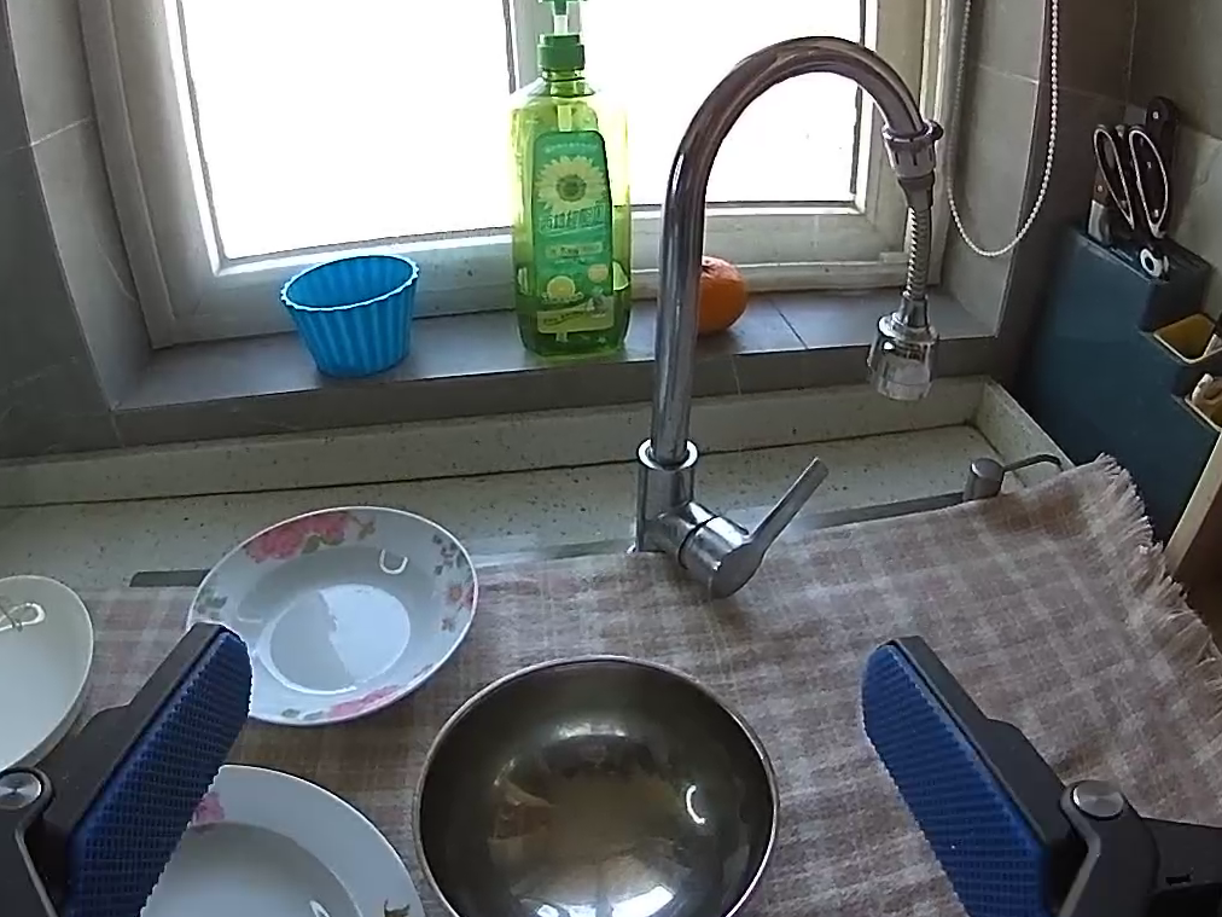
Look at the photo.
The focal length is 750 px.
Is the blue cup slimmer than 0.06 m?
no

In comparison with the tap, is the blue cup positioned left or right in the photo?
left

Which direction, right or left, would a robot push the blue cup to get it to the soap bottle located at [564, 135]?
right

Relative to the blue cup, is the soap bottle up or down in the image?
up

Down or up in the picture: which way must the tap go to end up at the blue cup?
up

